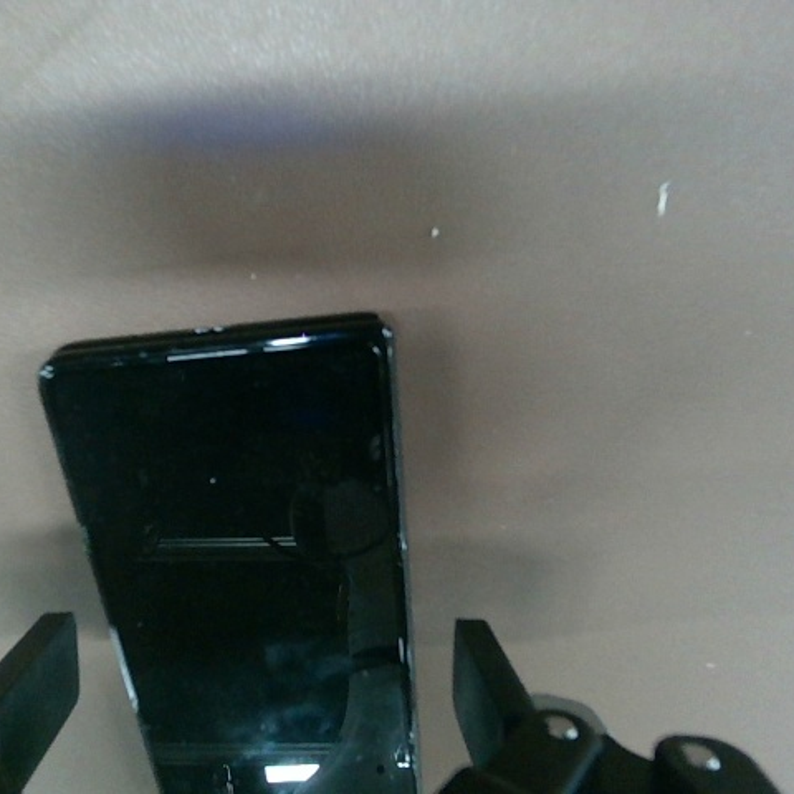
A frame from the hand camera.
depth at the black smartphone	13.8cm
